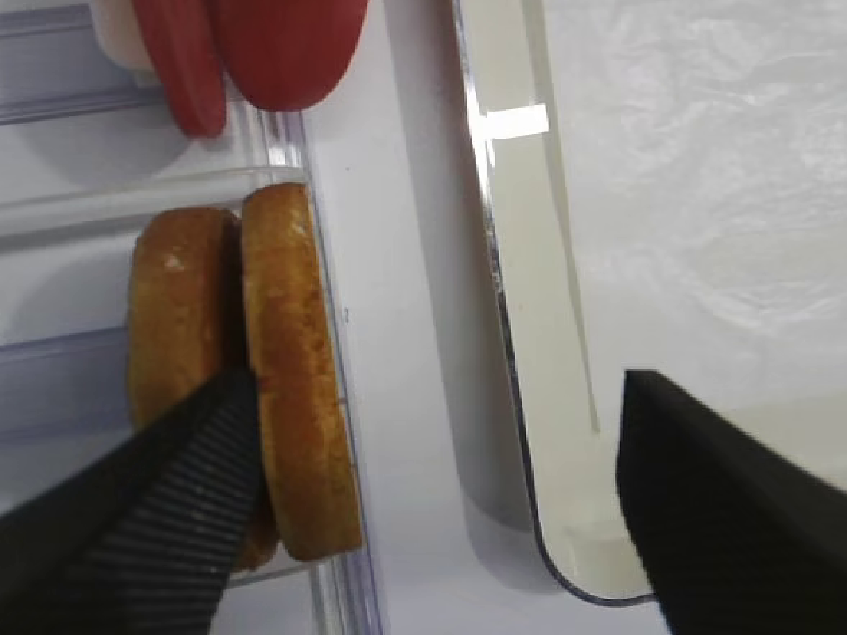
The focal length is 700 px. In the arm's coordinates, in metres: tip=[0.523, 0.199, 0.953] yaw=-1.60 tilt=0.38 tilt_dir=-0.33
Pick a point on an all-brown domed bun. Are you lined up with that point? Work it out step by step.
All-brown domed bun: pixel (304, 437)
Where the gripper would land: (395, 332)
Error right in the image ≈ -0.027 m
Error up in the image ≈ -0.010 m
Image right, in the arm's axes = (cos(yaw), sin(yaw)) = (cos(-1.60), sin(-1.60)) = (-0.029, -1.000)
Image up, in the arm's axes = (-sin(yaw), cos(yaw)) = (1.000, -0.029)
Move = error right · image right + error up · image up = -0.027 · (-0.029, -1.000) + (-0.010) · (1.000, -0.029) = (-0.009, 0.027) m
Goal = tip + move = (0.523, 0.199) + (-0.009, 0.027) = (0.514, 0.226) m
Length of the move = √((-0.009)² + 0.027²) = 0.028 m
Lined up (within 0.02 m)? 0.028 ≥ 0.02, so no
